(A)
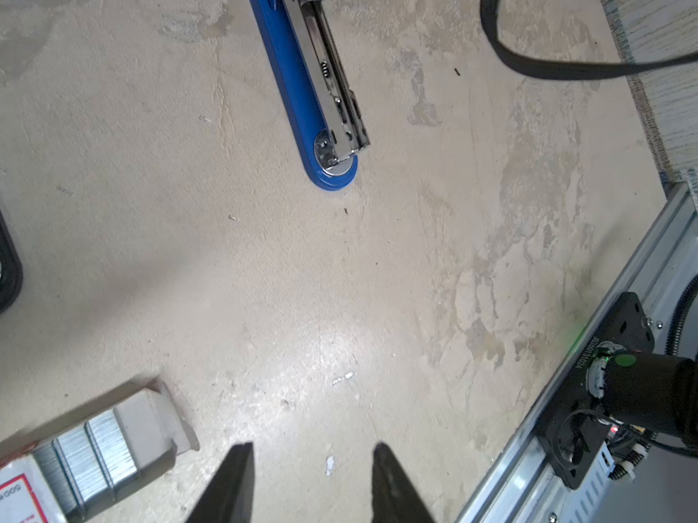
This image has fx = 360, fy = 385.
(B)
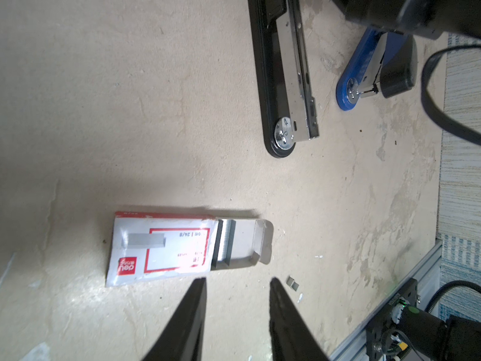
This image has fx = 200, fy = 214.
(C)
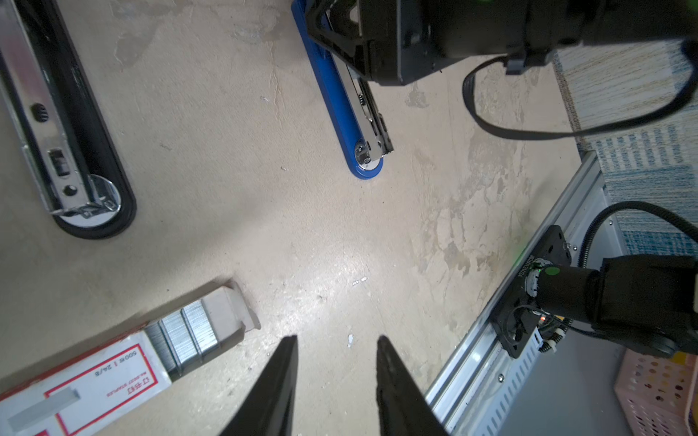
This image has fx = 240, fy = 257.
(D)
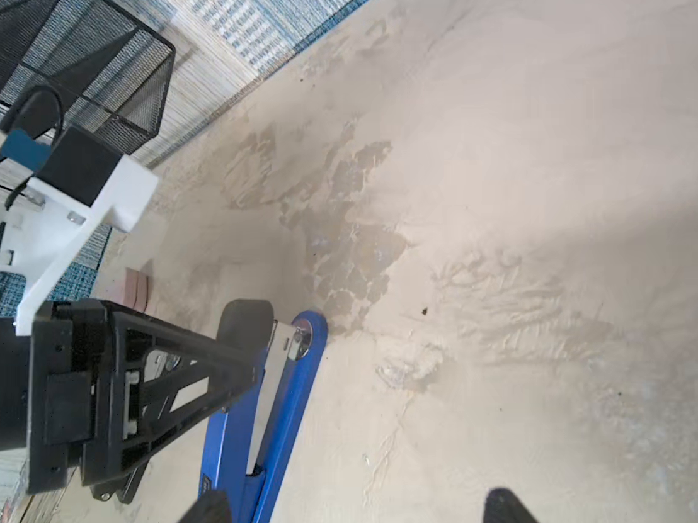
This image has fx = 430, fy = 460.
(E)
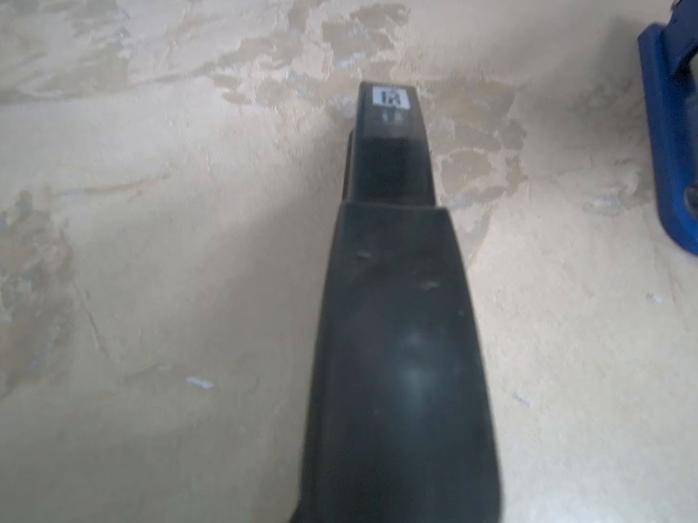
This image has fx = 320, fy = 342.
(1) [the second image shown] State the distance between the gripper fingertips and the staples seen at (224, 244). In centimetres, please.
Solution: 7.3
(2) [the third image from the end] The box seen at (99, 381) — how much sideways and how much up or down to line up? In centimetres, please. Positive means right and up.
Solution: -13.2, -5.5
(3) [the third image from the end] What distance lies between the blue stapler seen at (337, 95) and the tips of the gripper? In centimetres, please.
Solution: 18.9
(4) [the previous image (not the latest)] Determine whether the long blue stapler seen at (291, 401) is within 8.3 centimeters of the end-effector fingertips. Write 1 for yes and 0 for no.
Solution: 0
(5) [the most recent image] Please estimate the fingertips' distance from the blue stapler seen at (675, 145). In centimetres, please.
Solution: 20.2
